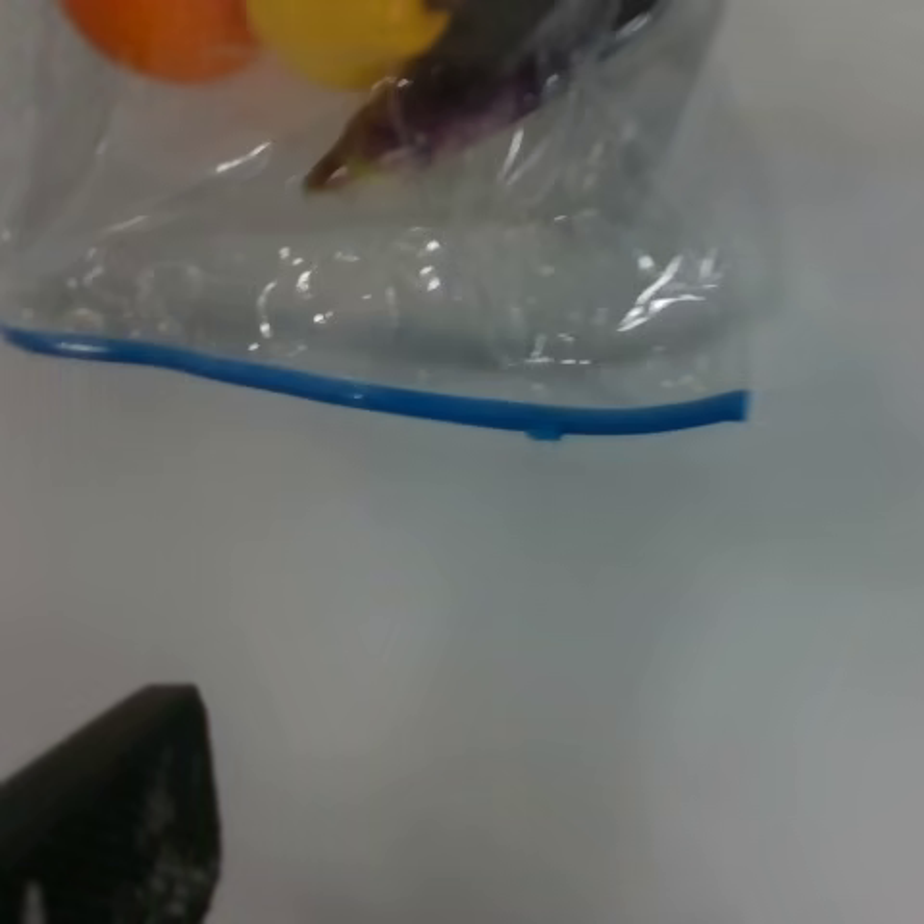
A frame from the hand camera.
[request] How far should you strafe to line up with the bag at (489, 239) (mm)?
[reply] Left: 46 millimeters.
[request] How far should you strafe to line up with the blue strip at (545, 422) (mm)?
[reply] Left: 25 millimeters.
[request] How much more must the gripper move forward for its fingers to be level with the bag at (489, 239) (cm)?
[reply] 30.7 centimeters.
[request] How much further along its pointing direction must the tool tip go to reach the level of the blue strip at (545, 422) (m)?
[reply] 0.251 meters.
